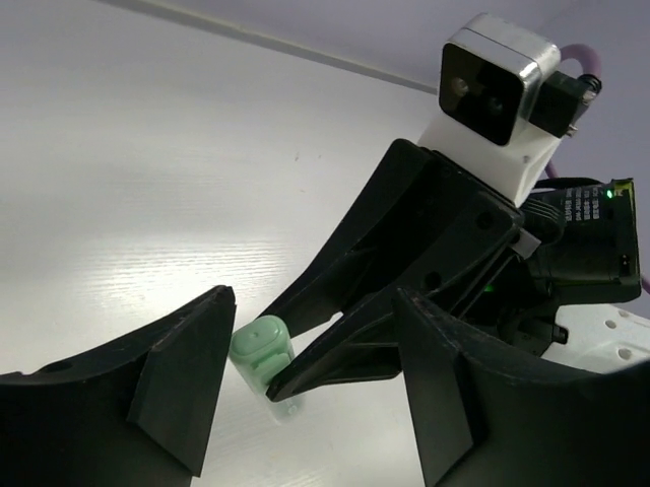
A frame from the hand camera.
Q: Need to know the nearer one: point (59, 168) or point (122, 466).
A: Point (122, 466), it seems.
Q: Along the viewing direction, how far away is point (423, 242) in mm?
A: About 175 mm from the camera.
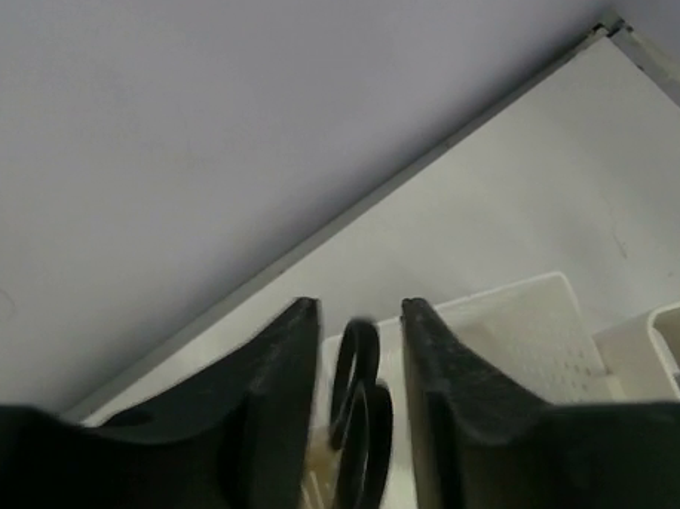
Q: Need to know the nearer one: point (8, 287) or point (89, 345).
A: Point (8, 287), it seems.
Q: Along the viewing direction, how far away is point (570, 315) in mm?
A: About 262 mm from the camera.
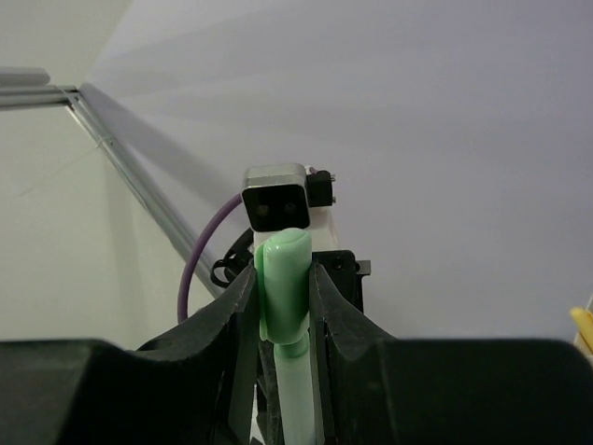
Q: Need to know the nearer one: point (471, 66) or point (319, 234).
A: Point (319, 234), it seems.
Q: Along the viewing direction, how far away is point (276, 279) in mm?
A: About 131 mm from the camera.
